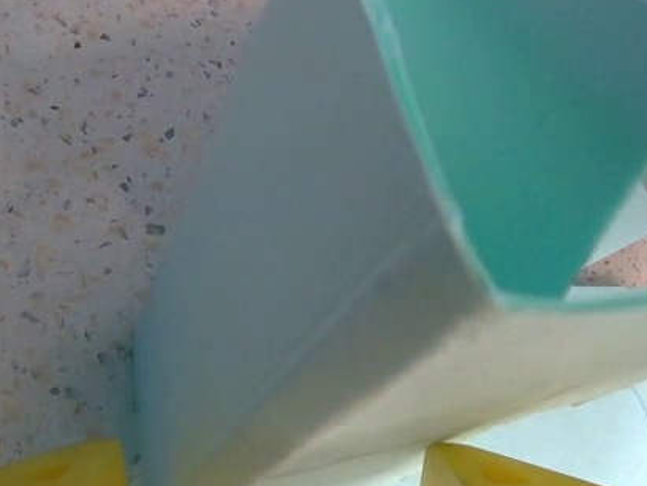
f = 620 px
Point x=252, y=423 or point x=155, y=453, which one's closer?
Point x=252, y=423

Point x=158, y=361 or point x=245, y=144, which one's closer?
Point x=245, y=144

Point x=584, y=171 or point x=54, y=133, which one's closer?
Point x=584, y=171

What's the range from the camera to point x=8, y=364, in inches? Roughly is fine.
Roughly 5 in

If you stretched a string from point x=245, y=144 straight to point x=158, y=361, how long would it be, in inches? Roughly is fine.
Roughly 2 in

